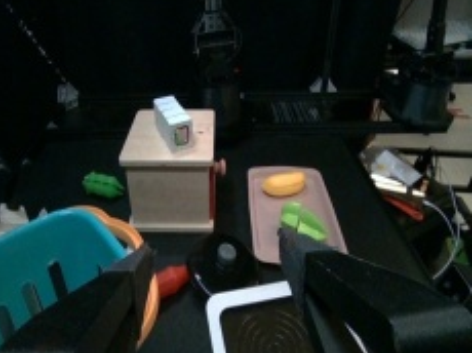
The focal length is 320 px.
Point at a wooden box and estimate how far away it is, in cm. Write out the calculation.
Location: (169, 189)
Edges: (126, 170), (212, 170)
Size in pixels = 212 − 126 = 86 px
True size ≈ 13.1 cm
Depth = focal length × true size ÷ size in pixels = 320 × 13.1 ÷ 86 = 48.7 cm
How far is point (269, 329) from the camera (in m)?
0.38
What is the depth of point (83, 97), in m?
0.91
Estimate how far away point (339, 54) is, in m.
0.88
